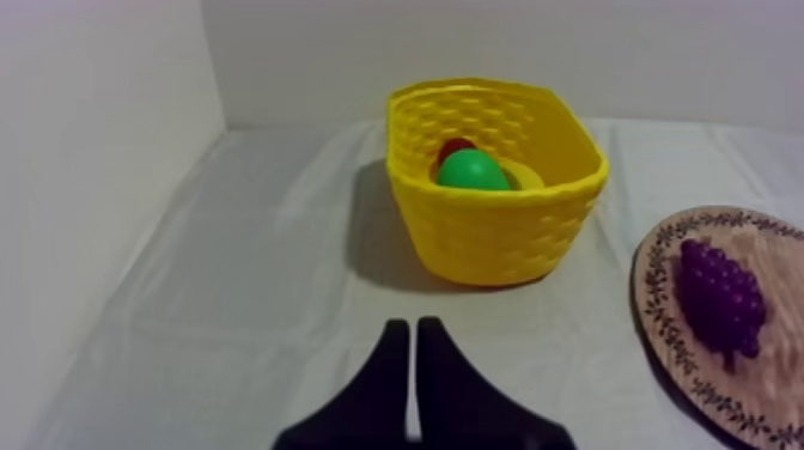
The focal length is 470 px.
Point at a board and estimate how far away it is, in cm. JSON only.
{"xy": [784, 265], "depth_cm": 38.7}
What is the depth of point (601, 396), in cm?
31.8
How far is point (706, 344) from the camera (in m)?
0.328
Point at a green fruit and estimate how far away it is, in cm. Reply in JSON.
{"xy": [475, 171], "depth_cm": 46.2}
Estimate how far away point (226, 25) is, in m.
0.651
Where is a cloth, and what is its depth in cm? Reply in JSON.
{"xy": [239, 275], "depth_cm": 46.0}
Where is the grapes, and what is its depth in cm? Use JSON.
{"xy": [722, 293], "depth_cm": 33.1}
